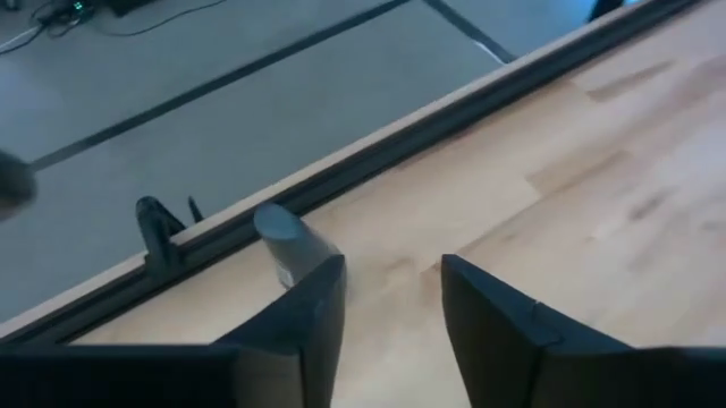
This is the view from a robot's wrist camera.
[request] Relative distance to fingertips: is the short grey cylinder at 287,236 or the black frame rail at 374,147 closer?
[reply] The short grey cylinder
